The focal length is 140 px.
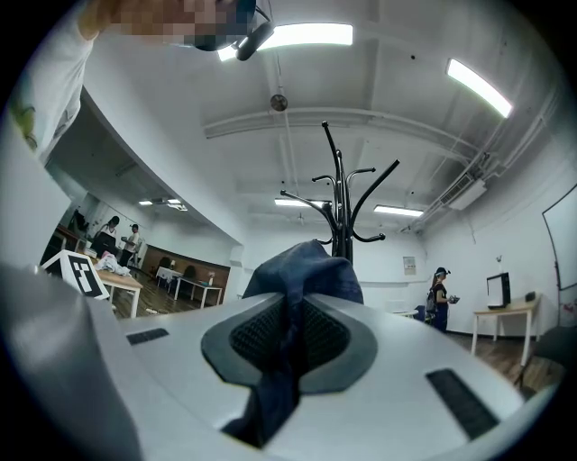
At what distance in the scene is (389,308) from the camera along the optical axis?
235.7 centimetres

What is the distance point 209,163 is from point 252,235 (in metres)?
2.400

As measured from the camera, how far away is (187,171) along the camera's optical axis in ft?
6.206

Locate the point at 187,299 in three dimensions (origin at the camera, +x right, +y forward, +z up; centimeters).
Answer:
(-330.2, 341.5, -228.4)

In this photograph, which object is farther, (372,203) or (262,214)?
(262,214)

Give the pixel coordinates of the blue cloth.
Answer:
[301,270]

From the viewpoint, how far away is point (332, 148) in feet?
1.402

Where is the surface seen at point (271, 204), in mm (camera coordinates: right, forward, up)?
(-554, 3711, 636)

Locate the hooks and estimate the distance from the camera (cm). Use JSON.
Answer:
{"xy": [340, 194], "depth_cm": 41.4}

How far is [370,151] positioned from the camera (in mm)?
2081

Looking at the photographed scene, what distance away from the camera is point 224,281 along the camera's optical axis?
3696 mm

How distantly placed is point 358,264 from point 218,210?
3817 mm

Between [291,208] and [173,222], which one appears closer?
[291,208]

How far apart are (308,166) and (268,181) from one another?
1.054 m

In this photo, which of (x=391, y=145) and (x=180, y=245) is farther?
(x=180, y=245)

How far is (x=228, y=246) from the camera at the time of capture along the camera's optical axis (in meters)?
4.021

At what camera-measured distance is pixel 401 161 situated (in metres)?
2.036

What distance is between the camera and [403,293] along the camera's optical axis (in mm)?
2972

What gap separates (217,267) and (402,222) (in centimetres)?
576.0
